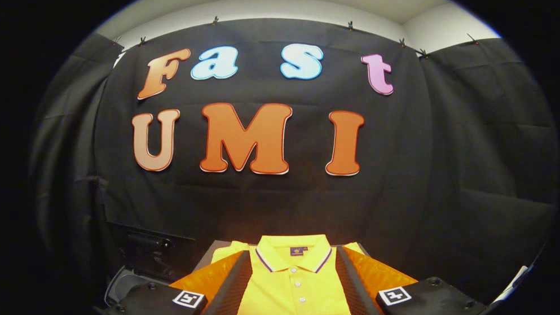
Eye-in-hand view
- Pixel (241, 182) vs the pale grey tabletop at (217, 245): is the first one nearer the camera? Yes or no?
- No.
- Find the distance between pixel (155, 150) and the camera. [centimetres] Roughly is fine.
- It's 73 centimetres away.
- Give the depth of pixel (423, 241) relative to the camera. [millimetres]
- It's 711 millimetres away.
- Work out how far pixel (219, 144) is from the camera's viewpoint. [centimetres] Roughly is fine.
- Estimated at 74 centimetres.
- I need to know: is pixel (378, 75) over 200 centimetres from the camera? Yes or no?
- No.
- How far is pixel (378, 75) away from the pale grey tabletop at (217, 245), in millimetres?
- 1113 millimetres or so.
